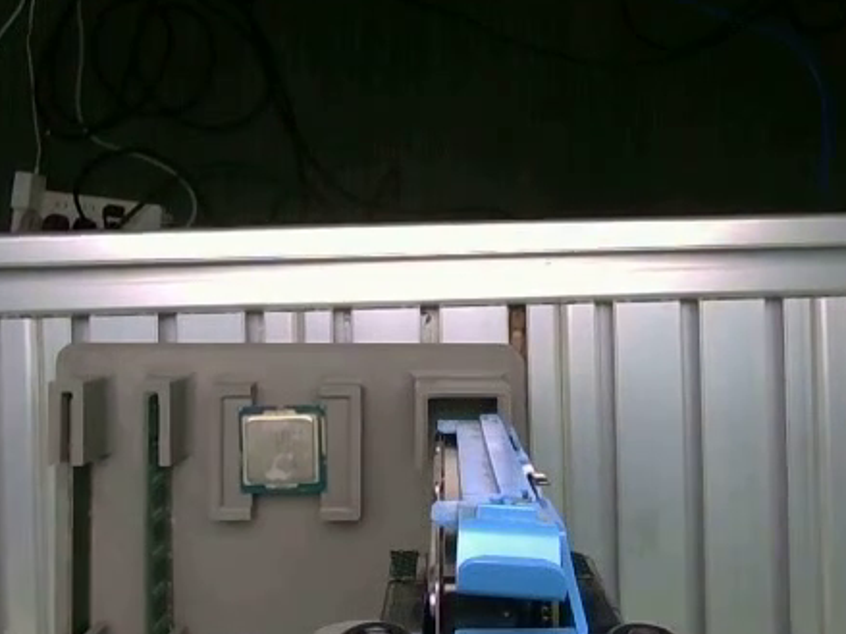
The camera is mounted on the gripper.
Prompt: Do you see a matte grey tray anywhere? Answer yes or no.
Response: yes

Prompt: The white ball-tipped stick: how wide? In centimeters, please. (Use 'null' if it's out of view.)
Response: null

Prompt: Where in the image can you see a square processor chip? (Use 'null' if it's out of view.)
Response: (280,449)

